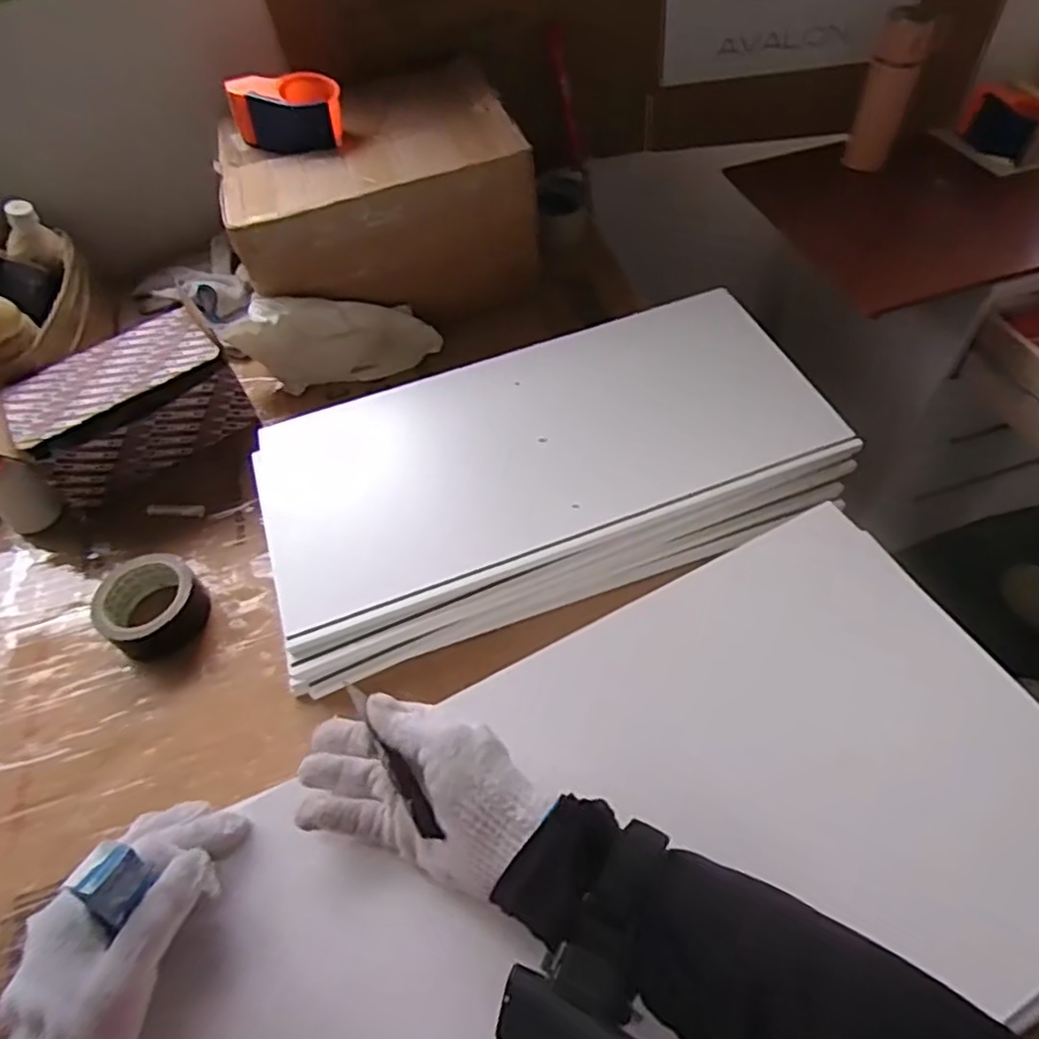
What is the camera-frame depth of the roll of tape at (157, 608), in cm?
68.7
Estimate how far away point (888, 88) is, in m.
0.935
